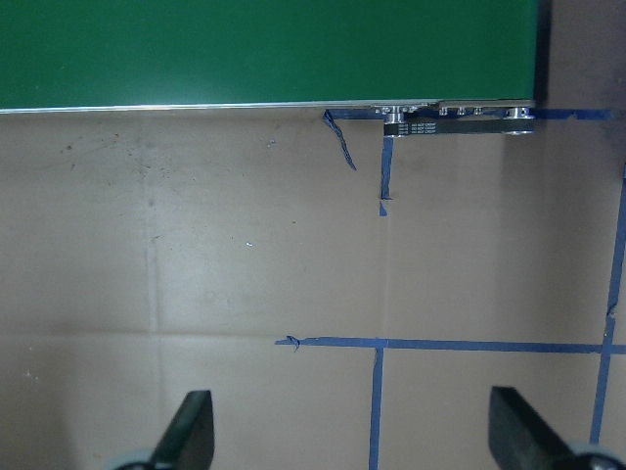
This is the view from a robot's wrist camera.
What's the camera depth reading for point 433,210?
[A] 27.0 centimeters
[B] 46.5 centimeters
B

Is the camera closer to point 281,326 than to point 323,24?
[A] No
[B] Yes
A

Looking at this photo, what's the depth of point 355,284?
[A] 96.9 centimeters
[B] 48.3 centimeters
B

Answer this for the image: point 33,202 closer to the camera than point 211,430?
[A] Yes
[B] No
B

